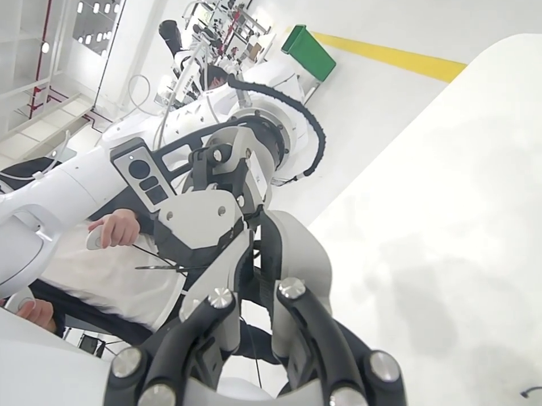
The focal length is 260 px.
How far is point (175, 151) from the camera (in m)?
0.244
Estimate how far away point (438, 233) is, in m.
0.405
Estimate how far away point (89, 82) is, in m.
6.895
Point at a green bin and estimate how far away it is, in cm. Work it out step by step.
Position in the image: (300, 46)
Endpoints: (289, 35), (332, 69)
Apparent span = √((332 − 289)² + (69 − 35)²) = 55 px
True span ≈ 50.4 cm
Depth = focal length × true span / apparent span = 260 × 50.4 / 55 = 238.3 cm
